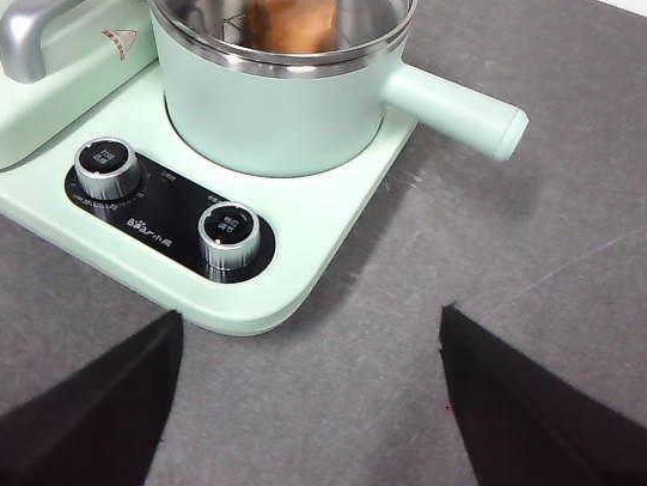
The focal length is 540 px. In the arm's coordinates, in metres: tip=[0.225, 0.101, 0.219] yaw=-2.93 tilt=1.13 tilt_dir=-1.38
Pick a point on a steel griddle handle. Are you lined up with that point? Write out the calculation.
Steel griddle handle: at (26, 18)
Where the gripper would land, going straight down: below the image
Offset right in the image ≈ -0.159 m
Offset up in the image ≈ 0.219 m
Image right, in the arm's axes = (cos(yaw), sin(yaw)) = (cos(-2.93), sin(-2.93)) = (-0.978, -0.210)
Image up, in the arm's axes = (-sin(yaw), cos(yaw)) = (0.210, -0.978)
Move = offset right × image right + offset up × image up = -0.159 × (-0.978, -0.210) + 0.219 × (0.210, -0.978) = (0.201, -0.181) m
New position = tip + move = (0.225, 0.101) + (0.201, -0.181) = (0.426, -0.080) m
Distance to move = √(0.201² + (-0.181)²) = 0.270 m
Lined up (within 0.02 m)? 0.270 ≥ 0.02, so no
